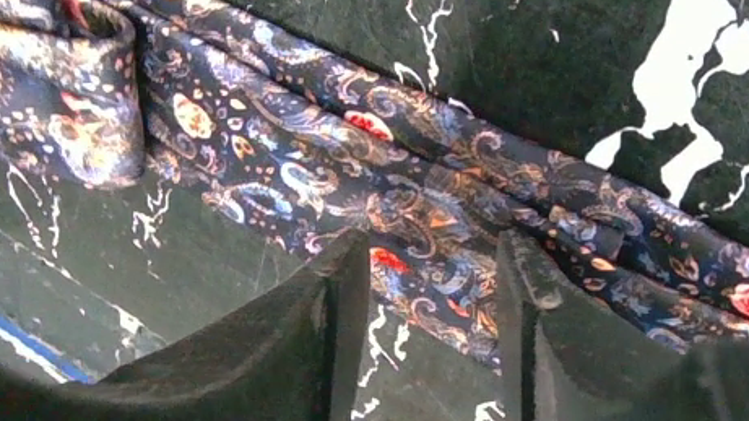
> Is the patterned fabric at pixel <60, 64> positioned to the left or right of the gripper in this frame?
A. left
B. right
A
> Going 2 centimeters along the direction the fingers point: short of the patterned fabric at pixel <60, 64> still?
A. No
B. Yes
B
